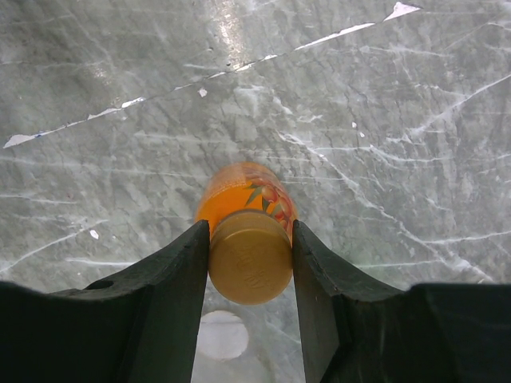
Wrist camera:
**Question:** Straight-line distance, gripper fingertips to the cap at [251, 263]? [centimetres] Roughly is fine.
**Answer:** 2 centimetres

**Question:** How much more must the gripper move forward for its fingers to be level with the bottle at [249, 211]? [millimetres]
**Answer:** 8 millimetres

